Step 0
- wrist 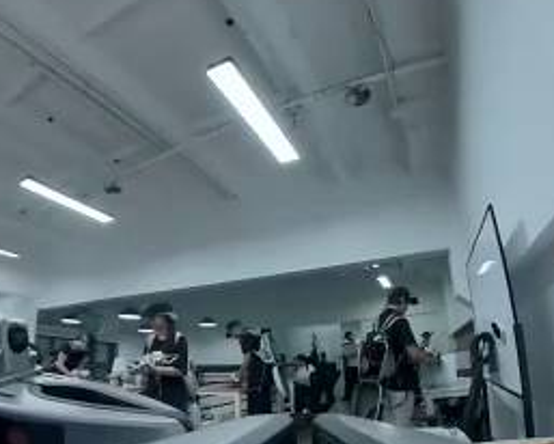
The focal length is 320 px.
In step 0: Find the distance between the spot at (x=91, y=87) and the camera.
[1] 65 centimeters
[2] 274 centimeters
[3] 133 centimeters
2
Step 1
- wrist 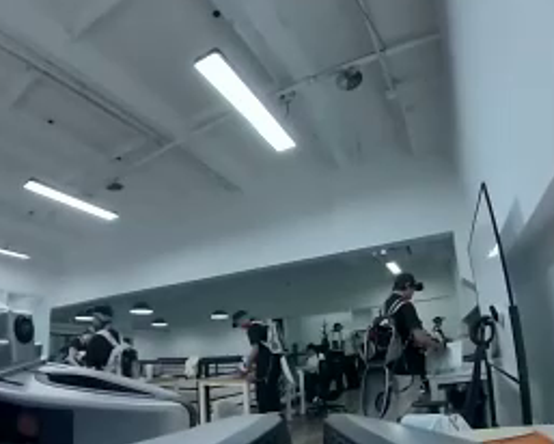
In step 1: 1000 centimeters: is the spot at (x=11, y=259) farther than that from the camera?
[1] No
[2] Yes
1
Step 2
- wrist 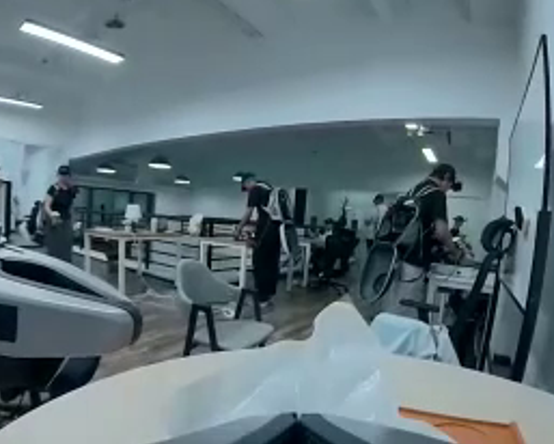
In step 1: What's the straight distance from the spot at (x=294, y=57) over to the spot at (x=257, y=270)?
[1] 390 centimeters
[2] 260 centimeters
2
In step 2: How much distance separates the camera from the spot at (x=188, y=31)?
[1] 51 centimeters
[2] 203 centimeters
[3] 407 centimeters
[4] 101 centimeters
3
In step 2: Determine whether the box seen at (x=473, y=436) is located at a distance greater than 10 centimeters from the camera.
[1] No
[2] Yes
2
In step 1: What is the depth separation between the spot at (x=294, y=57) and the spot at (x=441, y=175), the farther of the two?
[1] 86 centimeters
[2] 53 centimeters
1
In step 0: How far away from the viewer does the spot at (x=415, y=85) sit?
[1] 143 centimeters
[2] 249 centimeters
2
